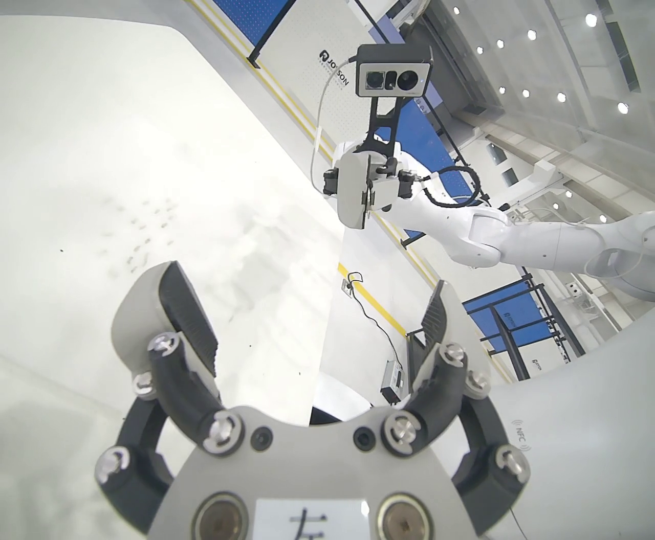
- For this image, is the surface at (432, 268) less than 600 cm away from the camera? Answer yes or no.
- Yes.
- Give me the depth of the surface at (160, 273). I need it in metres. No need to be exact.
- It's 0.09 m away.
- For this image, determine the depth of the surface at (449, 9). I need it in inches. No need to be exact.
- Looks like 176 in.
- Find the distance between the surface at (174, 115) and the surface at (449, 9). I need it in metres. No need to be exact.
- Roughly 7.13 m in a straight line.
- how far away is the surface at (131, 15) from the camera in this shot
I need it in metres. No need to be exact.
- Around 1.40 m.
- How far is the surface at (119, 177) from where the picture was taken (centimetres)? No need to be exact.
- The surface at (119, 177) sits about 25 cm away.
